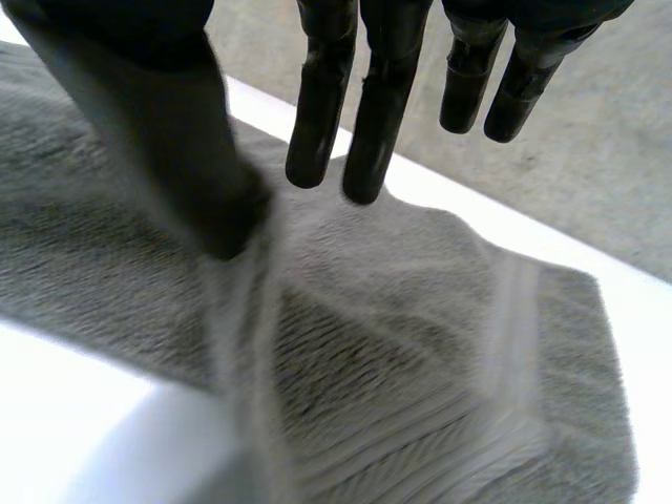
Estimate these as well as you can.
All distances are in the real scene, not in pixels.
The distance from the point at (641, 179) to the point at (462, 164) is 242 millimeters.
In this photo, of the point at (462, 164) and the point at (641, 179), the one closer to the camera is the point at (641, 179).
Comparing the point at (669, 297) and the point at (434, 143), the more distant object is the point at (434, 143).
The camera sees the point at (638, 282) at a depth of 520 millimeters.
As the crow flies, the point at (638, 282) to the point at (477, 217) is 215 millimeters.
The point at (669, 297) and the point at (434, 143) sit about 388 millimeters from each other.
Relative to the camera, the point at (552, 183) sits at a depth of 610 millimeters.
